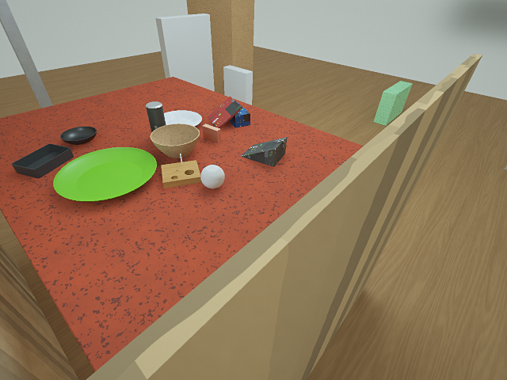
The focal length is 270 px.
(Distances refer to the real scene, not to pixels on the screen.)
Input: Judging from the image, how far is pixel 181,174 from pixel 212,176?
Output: Roughly 11.7 cm.
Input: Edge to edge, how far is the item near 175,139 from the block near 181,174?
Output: Roughly 3.1 cm.
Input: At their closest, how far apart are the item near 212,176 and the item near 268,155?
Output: Roughly 14.7 cm.
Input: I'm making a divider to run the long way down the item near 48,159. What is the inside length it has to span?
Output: Roughly 12.8 cm.
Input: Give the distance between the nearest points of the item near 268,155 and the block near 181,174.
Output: Roughly 14.8 cm.
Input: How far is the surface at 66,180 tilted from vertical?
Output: Roughly 64°.
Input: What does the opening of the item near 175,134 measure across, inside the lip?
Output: Roughly 14.9 cm.
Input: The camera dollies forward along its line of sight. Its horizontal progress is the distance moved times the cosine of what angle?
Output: Roughly 39°.
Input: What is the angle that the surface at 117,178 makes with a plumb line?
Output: Roughly 90°.
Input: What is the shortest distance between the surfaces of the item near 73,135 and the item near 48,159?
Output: Roughly 3.4 cm.
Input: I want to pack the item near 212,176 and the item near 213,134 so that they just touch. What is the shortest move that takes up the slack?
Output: Roughly 21.8 cm.
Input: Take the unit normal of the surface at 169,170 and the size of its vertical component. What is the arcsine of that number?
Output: Roughly 90°.
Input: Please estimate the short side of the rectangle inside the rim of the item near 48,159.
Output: Roughly 8.4 cm.
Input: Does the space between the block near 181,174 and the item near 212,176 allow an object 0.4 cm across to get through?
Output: Yes.
